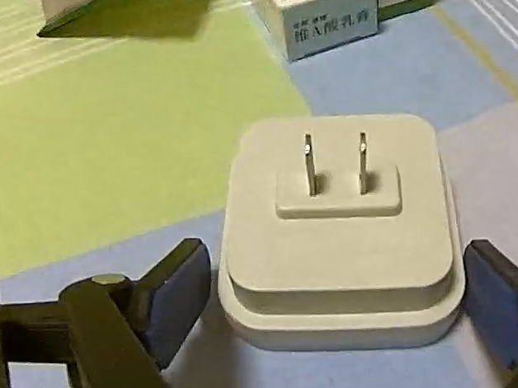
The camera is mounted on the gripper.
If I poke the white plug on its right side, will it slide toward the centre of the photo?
yes

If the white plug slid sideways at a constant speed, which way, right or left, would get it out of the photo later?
left

